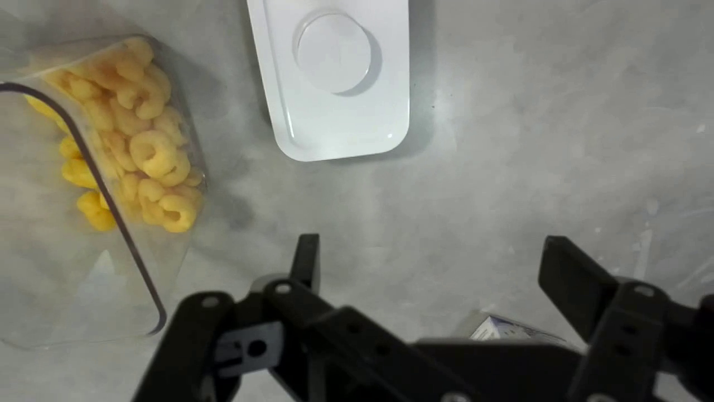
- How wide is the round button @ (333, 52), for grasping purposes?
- Approx. 56 mm
